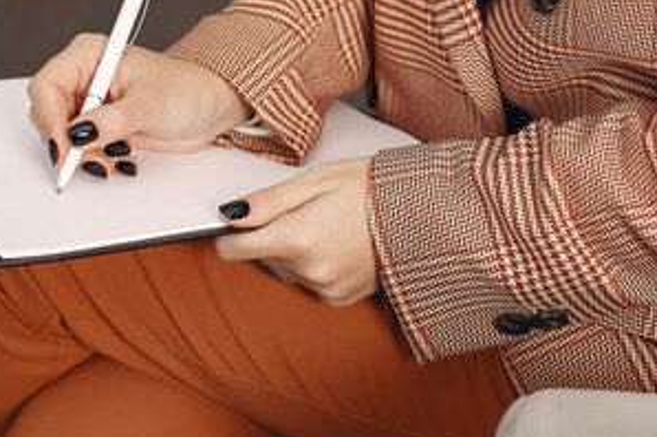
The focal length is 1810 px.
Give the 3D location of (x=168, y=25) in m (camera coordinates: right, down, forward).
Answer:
(-0.17, -0.20, 1.87)

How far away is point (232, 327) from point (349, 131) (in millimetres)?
195

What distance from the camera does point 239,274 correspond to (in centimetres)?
125

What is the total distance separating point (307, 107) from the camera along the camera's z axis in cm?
132

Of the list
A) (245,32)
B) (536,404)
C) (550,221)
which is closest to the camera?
(536,404)

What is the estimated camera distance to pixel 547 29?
3.89 feet

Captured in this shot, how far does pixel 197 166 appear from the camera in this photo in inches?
49.1

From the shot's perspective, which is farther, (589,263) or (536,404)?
(589,263)

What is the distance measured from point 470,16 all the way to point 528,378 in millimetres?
247

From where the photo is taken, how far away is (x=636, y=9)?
1136 millimetres

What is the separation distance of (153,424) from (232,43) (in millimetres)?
282

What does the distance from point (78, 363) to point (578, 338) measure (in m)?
0.37

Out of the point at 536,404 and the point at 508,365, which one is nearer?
the point at 536,404

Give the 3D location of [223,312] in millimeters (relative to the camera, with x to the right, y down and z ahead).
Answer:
(-72, 64, 1245)

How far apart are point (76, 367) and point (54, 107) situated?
0.21 metres

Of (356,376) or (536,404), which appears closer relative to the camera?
(536,404)

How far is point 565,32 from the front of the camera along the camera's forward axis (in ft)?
3.85

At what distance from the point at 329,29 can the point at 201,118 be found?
14 centimetres

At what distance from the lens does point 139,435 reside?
4.15ft

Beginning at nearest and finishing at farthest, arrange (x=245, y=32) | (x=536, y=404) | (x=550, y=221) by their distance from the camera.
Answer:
(x=536, y=404), (x=550, y=221), (x=245, y=32)

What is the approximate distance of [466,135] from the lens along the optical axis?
1.28 meters

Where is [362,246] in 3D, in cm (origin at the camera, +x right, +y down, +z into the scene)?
(2, 2, 115)

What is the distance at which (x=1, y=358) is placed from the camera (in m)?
1.31
